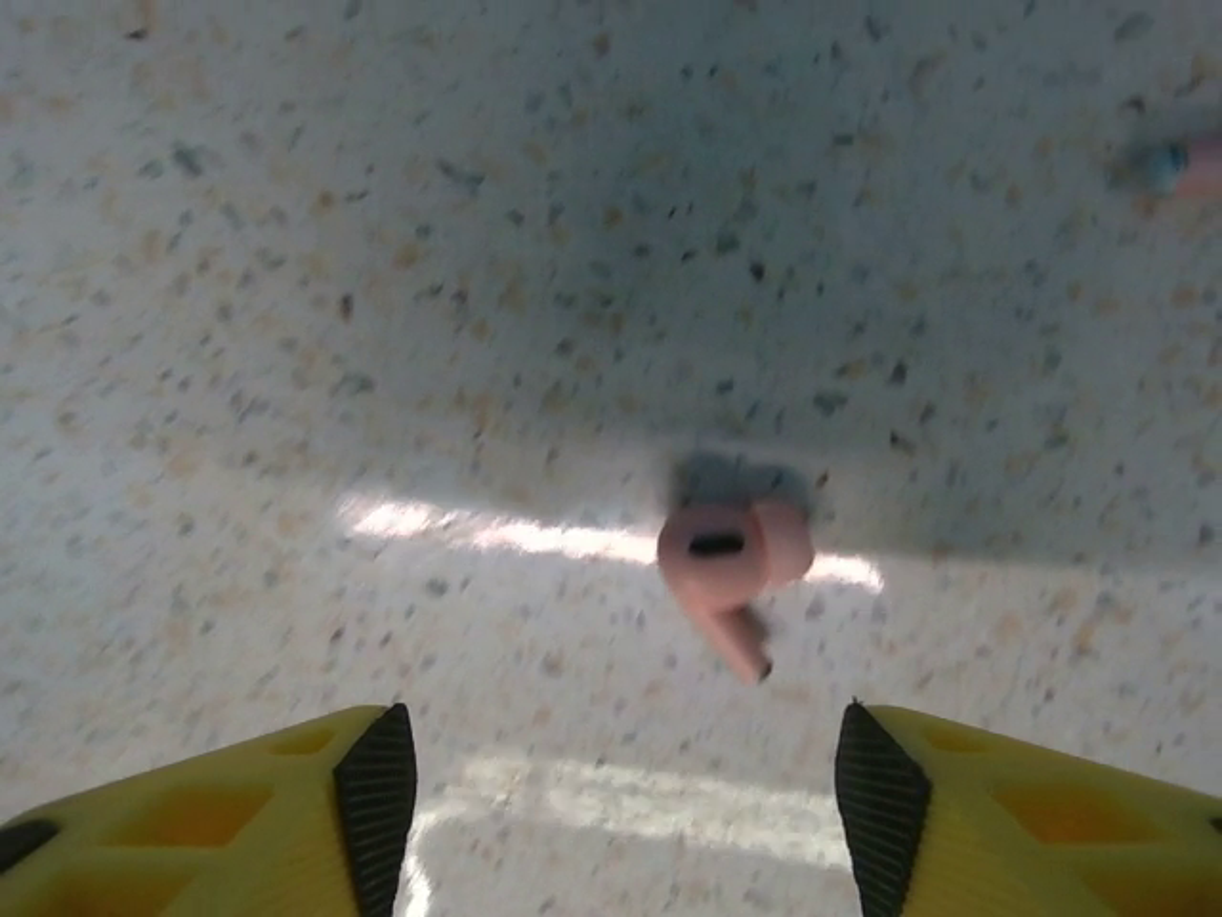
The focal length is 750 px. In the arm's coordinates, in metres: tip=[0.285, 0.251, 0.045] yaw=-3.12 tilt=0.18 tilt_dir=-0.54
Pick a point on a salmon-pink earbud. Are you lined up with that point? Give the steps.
Salmon-pink earbud: pixel (722, 554)
Going straight down, the gripper lands at: (653, 609)
Gap right in the image ≈ 0.011 m
Gap up in the image ≈ 0.016 m
Image right, in the arm's axes = (cos(yaw), sin(yaw)) = (cos(-3.12), sin(-3.12)) = (-1.000, -0.022)
Image up, in the arm's axes = (-sin(yaw), cos(yaw)) = (0.022, -1.000)
Move = gap right * image right + gap up * image up = 0.011 * (-1.000, -0.022) + 0.016 * (0.022, -1.000) = (-0.011, -0.016) m
New position = tip + move = (0.285, 0.251) + (-0.011, -0.016) = (0.274, 0.235) m
Length of the move = sqrt((-0.011)^2 + (-0.016)^2) = 0.019 m
Lined up (within 0.02 m)? 0.019 < 0.02, so yes
